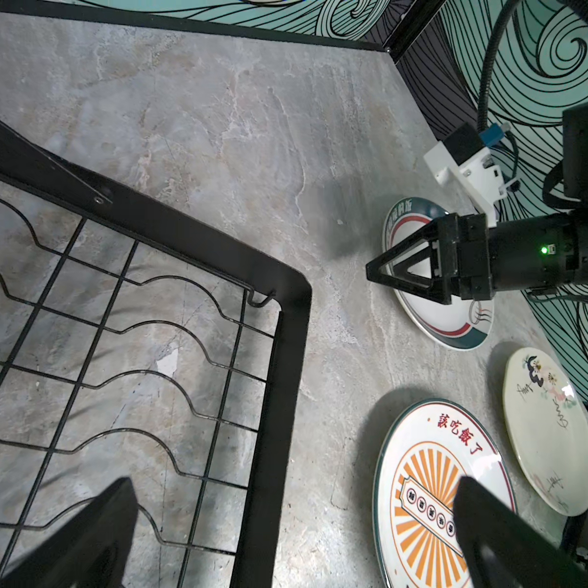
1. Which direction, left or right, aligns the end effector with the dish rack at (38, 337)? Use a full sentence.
To center on the dish rack, the arm must translate left.
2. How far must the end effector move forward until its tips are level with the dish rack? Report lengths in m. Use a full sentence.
The axial distance from the jaws to the dish rack is 0.113 m.
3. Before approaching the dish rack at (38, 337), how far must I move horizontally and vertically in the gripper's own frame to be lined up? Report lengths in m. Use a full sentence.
To line the gripper up with the dish rack at (38, 337) in its own frame, it should move 0.162 m to the left and 0.026 m down.
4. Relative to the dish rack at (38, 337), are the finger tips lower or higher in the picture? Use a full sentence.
In the picture, the finger tips appear lower than the dish rack at (38, 337).
